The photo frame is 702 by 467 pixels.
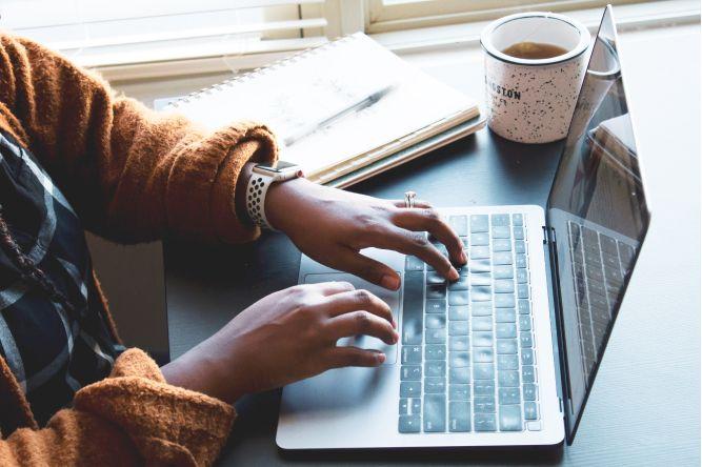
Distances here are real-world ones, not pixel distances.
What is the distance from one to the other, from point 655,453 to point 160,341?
91 centimetres

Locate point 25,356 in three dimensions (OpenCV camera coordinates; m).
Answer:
(-0.28, 0.11, 0.76)

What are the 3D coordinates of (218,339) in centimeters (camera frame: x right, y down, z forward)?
(-11, 9, 75)

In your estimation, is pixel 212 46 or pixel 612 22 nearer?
pixel 612 22

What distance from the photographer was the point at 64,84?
0.90 meters

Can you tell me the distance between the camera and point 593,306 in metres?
0.64

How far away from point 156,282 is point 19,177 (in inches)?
22.1

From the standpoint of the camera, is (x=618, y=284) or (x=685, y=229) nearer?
(x=618, y=284)

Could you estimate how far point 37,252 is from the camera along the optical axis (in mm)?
804

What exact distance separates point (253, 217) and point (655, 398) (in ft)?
1.35

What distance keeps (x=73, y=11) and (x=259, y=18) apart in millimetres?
259

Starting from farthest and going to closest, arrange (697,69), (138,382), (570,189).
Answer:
1. (697,69)
2. (570,189)
3. (138,382)

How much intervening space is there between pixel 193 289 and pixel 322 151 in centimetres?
21

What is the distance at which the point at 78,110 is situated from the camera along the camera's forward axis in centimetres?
90

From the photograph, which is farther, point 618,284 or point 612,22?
point 612,22

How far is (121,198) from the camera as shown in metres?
0.90

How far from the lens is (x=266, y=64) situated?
1.25 metres

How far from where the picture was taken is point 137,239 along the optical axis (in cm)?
93

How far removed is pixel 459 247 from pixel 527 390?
167mm

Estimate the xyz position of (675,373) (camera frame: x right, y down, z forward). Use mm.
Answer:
(266, 115, 720)

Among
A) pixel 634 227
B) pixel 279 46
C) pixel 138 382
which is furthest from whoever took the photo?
pixel 279 46

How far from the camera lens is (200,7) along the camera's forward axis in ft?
4.00

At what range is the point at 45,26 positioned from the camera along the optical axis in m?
1.23
